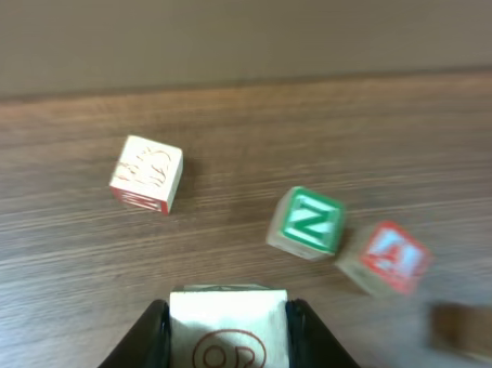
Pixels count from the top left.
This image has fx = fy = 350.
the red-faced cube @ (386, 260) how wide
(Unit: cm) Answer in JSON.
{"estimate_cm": 3.6}

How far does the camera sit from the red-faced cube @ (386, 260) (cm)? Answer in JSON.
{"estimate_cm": 17.3}

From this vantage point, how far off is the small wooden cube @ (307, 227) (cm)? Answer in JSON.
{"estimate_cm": 17.1}

